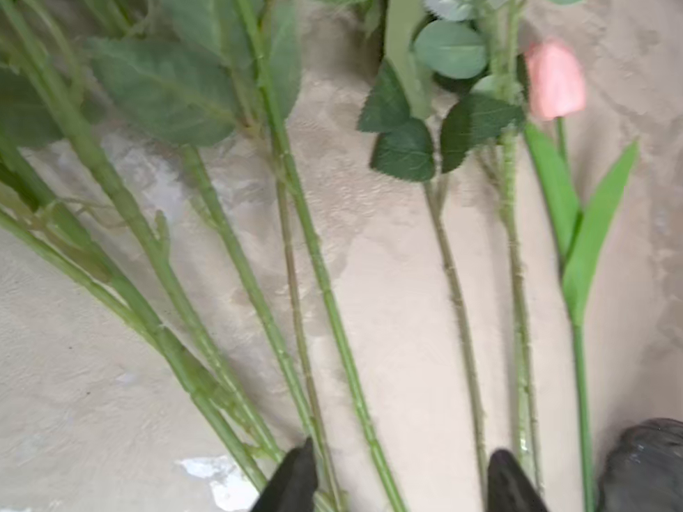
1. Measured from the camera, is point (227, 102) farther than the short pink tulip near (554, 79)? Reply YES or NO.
NO
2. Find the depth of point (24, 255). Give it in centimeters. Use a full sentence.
In this image, the depth of point (24, 255) is roughly 18.1 cm.
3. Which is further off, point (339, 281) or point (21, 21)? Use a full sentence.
From the camera's viewpoint, the farther of point (339, 281) and point (21, 21) is point (339, 281).
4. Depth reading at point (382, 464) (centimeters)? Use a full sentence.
In this image, the depth of point (382, 464) is roughly 22.0 cm.
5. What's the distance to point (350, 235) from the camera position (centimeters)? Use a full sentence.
Along the camera's viewing axis, point (350, 235) is 22.5 cm out.
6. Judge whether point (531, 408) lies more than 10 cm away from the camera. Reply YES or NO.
YES
